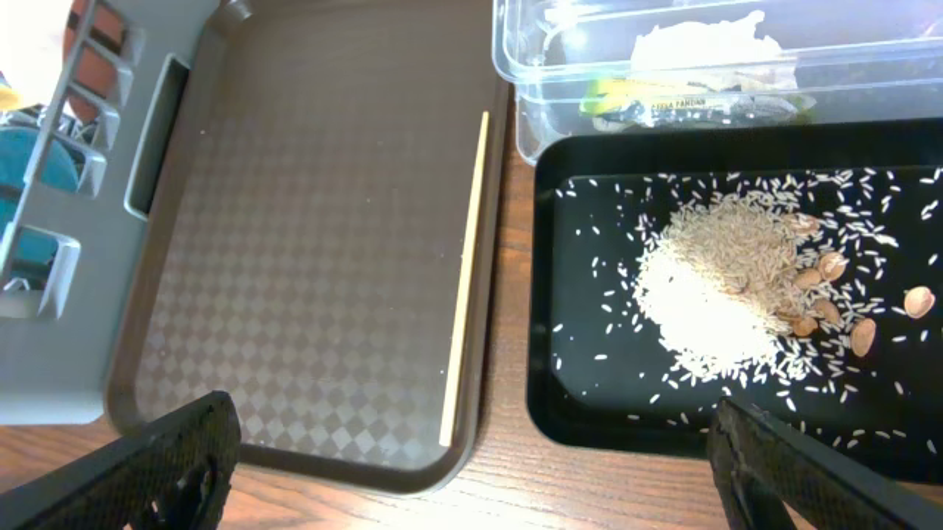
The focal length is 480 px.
Prompt: To get my fingers lined up with the dark brown plastic serving tray @ (x=292, y=299), which way and how far do I move sideways?
(A) 135 mm to the right
(B) 135 mm to the left
Response: B

Prompt: Along the gripper's forward direction, how far do the fingertips have left to the thin wooden chopstick @ (x=457, y=351)?
(A) 134 mm
(B) 282 mm
(C) 194 mm
Response: C

Prompt: Is the pointing axis of your fingers within 50 mm of the thin wooden chopstick @ (x=457, y=351)?
(A) No
(B) Yes
Response: A

Prompt: What's the along-axis gap between the gripper tips and the dark brown plastic serving tray @ (x=292, y=299)?
(A) 248 mm
(B) 353 mm
Response: A

